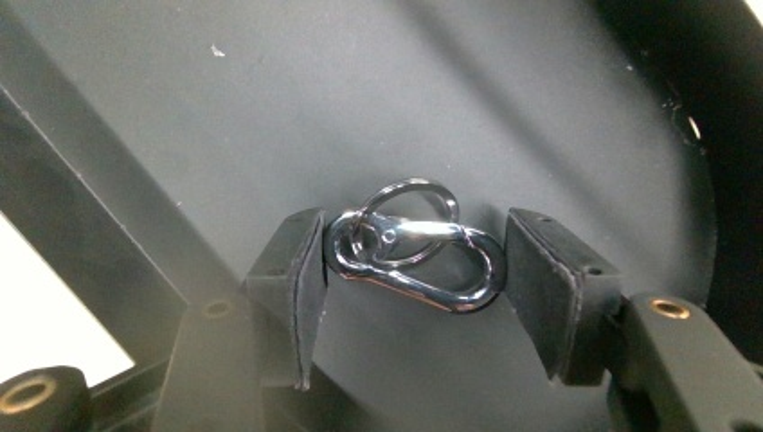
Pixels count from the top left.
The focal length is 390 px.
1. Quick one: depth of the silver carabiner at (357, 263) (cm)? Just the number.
9.4
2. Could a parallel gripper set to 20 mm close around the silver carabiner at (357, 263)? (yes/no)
no
